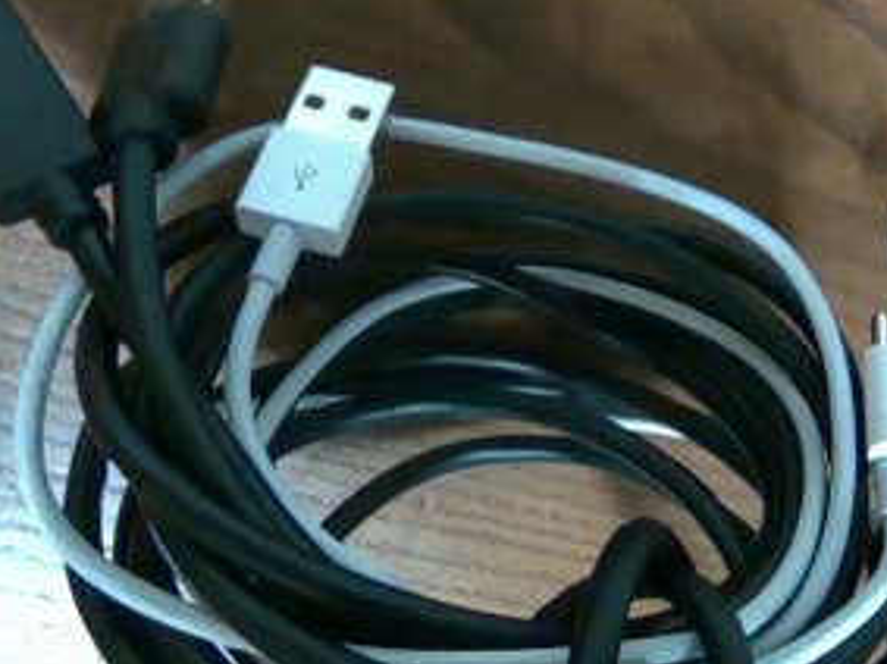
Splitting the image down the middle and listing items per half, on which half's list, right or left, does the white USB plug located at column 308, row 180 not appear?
right
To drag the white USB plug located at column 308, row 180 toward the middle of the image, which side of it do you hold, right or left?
right
